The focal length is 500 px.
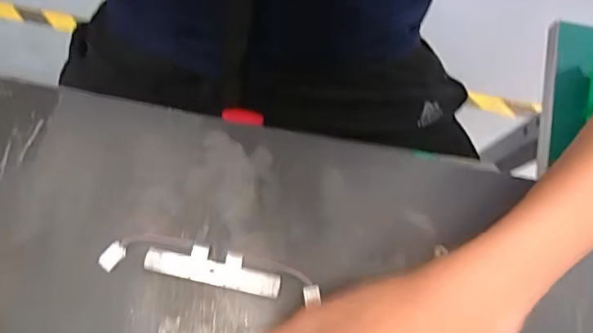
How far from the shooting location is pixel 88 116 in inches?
15.71

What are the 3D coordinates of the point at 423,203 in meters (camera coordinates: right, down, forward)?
(0.099, 0.029, 0.389)

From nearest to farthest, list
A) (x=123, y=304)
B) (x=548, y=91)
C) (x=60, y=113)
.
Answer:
(x=123, y=304) < (x=60, y=113) < (x=548, y=91)

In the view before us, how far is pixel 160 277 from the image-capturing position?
0.37 m

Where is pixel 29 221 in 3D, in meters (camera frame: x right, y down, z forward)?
(-0.203, 0.042, 0.381)

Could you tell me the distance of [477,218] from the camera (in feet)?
1.25

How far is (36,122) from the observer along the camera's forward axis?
397 mm

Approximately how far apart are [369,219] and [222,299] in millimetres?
126

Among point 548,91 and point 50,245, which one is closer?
point 50,245

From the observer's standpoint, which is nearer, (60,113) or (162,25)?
(60,113)

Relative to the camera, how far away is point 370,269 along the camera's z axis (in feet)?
1.23

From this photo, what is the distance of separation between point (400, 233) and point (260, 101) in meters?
0.22

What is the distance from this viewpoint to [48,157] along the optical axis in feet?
1.28

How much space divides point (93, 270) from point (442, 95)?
43.8cm

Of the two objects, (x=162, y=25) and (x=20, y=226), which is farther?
(x=162, y=25)

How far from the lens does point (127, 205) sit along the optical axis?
0.38 m

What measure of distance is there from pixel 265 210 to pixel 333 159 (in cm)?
6.8

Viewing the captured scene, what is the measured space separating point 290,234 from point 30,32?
1306mm

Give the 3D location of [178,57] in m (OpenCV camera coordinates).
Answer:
(-0.128, -0.118, 0.540)

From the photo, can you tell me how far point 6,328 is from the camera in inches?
13.96

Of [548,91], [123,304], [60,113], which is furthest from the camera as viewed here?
[548,91]

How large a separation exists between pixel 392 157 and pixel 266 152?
0.331 feet

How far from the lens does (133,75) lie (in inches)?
22.11
